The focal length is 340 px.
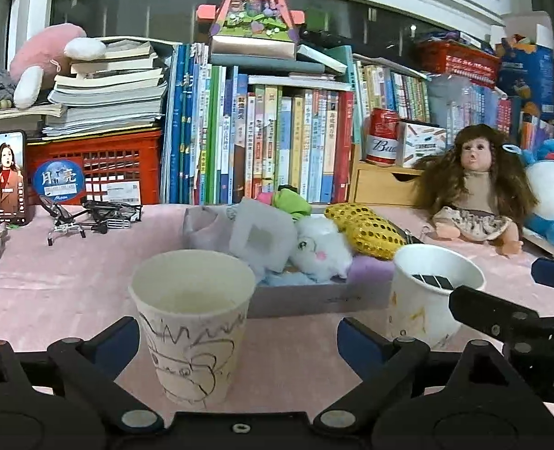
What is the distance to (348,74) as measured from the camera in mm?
620

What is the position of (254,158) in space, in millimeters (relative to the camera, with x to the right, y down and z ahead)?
(-42, -125, 632)

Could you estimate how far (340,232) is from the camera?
376 mm

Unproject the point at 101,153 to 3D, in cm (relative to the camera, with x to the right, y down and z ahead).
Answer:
(-29.2, -12.4, 50.9)

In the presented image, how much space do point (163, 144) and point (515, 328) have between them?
56.1cm

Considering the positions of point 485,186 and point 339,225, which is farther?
point 485,186

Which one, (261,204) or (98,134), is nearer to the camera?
(261,204)

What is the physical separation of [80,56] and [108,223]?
0.948 feet

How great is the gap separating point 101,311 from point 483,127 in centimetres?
67.6

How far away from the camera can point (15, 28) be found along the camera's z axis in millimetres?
507

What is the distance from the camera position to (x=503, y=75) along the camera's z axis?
2.388 ft

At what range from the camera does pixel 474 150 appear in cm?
54.4

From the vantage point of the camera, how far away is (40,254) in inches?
14.38

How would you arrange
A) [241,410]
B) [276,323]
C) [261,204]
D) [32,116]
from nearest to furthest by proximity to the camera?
[241,410], [276,323], [261,204], [32,116]

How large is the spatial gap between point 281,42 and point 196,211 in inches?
14.63

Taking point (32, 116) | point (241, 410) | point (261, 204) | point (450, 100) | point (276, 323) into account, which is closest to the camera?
point (241, 410)

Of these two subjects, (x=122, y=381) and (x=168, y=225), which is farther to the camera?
(x=168, y=225)

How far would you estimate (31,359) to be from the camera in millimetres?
71

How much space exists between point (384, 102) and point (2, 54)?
870mm

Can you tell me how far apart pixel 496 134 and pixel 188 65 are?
574 mm

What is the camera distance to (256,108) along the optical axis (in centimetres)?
59.8

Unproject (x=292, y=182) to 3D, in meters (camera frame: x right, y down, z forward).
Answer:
(0.032, -0.086, 0.678)

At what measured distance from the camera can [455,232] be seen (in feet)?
1.700
